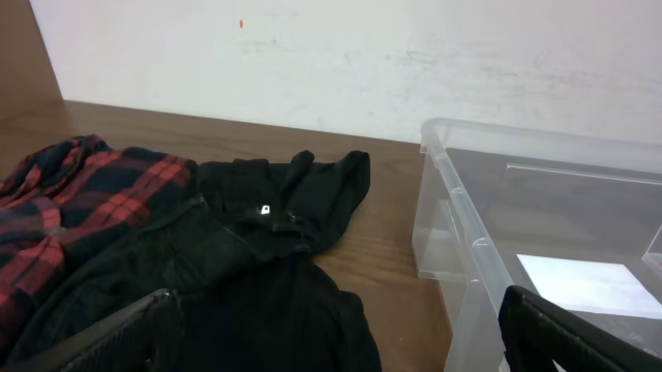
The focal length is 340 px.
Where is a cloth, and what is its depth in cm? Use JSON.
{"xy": [219, 237], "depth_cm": 25.9}
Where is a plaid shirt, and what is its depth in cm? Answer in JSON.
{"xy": [84, 190], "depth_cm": 32.5}
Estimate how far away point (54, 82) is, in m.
0.596
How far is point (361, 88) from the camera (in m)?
0.568
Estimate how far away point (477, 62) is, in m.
0.535
